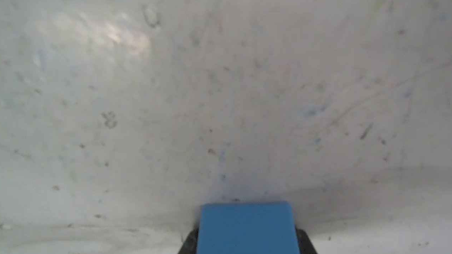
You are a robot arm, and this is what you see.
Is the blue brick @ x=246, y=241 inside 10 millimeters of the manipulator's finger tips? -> no
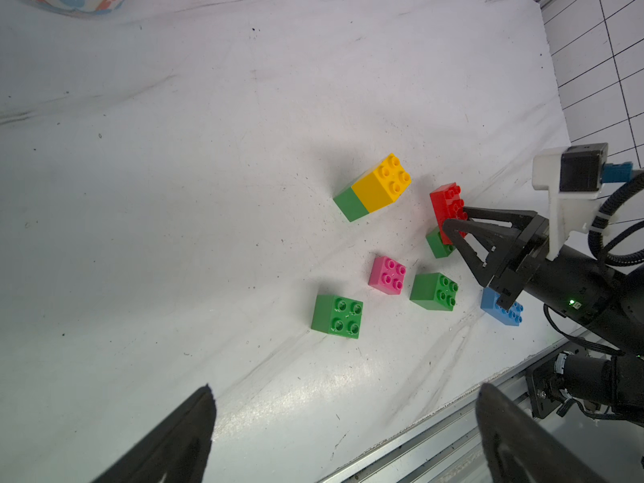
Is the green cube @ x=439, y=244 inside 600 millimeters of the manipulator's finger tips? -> yes
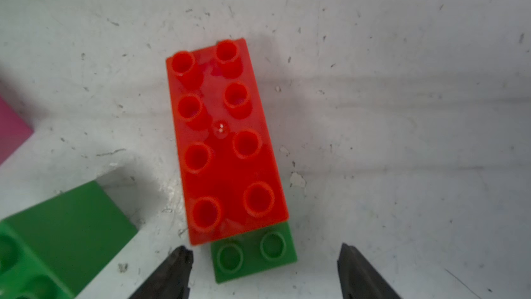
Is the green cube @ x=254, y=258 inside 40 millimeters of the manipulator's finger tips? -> yes
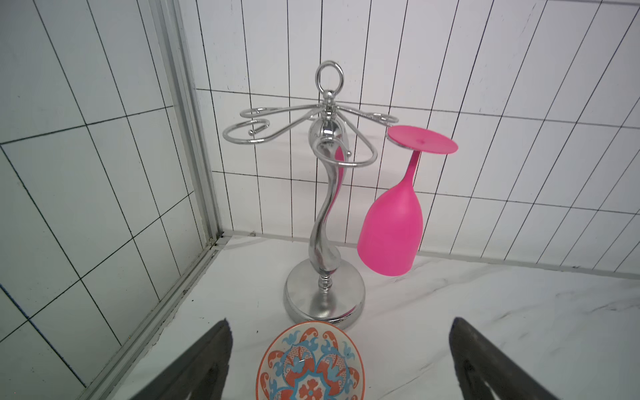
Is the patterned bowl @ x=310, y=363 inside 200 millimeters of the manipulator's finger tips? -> no
